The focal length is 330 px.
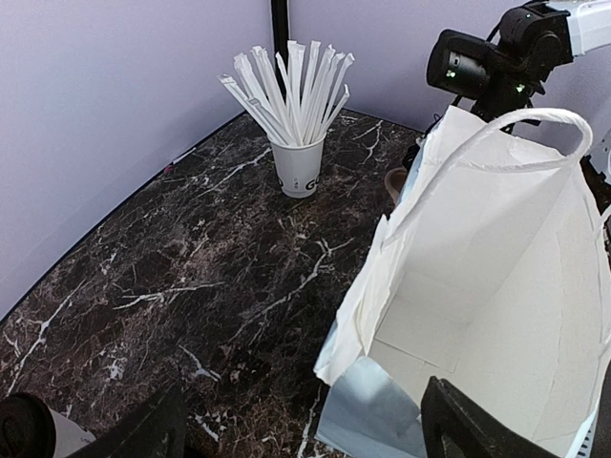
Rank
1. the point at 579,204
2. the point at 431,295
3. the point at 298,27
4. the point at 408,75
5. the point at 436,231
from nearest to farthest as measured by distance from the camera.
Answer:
the point at 579,204, the point at 436,231, the point at 431,295, the point at 408,75, the point at 298,27

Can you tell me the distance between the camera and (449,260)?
1.025ft

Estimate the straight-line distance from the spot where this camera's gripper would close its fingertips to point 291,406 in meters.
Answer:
0.269

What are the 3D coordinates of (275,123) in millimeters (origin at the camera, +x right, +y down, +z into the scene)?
(-32, -154, 456)

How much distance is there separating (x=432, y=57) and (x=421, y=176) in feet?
0.755

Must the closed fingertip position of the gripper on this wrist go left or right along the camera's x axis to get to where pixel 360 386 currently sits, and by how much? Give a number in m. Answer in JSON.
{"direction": "right", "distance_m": 0.021}

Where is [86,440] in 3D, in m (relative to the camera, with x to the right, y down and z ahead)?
(-0.232, 0.231, 0.256)

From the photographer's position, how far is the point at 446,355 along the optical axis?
34.9 centimetres

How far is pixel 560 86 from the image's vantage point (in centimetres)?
47.0

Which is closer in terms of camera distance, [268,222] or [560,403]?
[560,403]

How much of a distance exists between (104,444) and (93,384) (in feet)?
1.248

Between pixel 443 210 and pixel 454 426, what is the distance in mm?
232

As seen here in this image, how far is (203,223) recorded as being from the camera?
1.671 feet

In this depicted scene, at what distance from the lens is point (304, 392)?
13.14 inches

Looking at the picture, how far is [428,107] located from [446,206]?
1.753 ft

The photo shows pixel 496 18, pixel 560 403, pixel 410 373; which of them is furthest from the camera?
pixel 496 18

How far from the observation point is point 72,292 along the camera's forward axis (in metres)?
0.425

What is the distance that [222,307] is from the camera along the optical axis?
1.343ft

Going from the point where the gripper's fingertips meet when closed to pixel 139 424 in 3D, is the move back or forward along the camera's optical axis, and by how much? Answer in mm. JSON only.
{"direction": "back", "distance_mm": 24}

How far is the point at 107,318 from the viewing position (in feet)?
1.302

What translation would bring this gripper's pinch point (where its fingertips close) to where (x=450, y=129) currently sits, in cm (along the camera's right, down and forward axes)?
(10.7, -12.6, 11.8)

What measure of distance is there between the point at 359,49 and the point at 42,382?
0.895 meters

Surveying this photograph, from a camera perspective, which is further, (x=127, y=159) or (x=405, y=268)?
(x=127, y=159)

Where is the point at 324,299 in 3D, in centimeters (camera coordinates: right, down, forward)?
(3.4, 8.8, 41.3)

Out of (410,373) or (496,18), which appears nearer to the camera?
(410,373)

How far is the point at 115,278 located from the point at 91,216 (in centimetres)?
16.4

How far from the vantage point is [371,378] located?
0.365 ft
